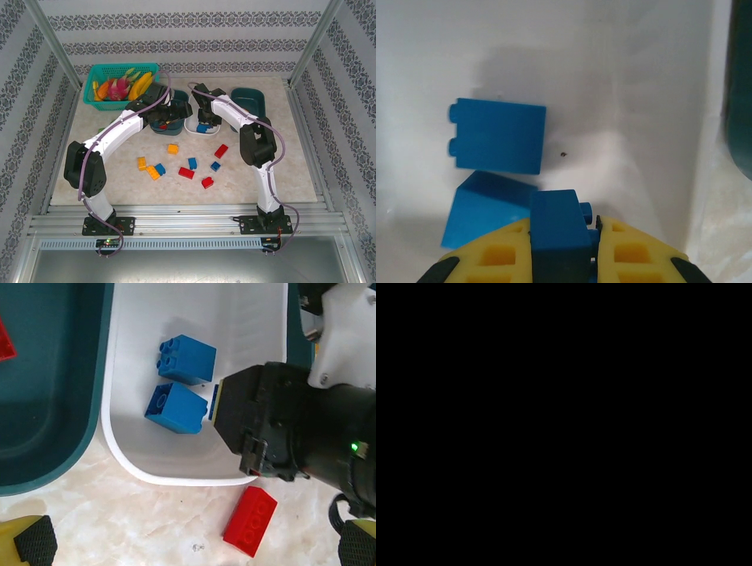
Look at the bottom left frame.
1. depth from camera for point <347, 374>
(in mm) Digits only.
173
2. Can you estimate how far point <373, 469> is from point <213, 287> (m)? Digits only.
0.255
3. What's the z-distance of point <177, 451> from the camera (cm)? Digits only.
29.8
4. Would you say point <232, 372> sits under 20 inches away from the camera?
yes
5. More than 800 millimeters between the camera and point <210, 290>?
no
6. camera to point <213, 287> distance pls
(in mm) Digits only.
324
